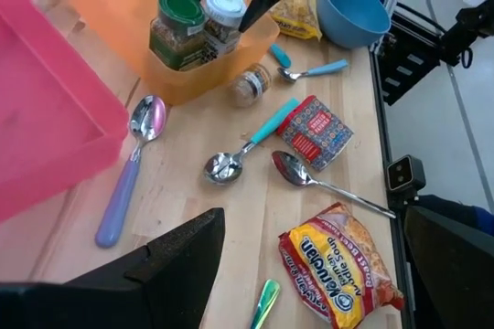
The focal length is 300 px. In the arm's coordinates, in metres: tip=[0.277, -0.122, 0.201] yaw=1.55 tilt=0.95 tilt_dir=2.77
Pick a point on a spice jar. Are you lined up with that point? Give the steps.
Spice jar: pixel (176, 39)
Where the gripper would land if lowered straight down: (203, 291)
Offset right in the picture ≈ -0.075 m
Offset up in the picture ≈ 0.223 m
Picture right, in the arm's axes = (cos(yaw), sin(yaw)) = (cos(1.55), sin(1.55)) = (0.021, 1.000)
Picture up, in the arm's axes = (-sin(yaw), cos(yaw)) = (-1.000, 0.021)
Move = offset right × picture right + offset up × picture up = -0.075 × (0.021, 1.000) + 0.223 × (-1.000, 0.021) = (-0.225, -0.070) m
Goal = tip + move = (0.277, -0.122) + (-0.225, -0.070) = (0.052, -0.192) m
Distance to move = √((-0.225)² + (-0.070)²) = 0.236 m
Lined up (within 0.02 m)? 0.236 ≥ 0.02, so no
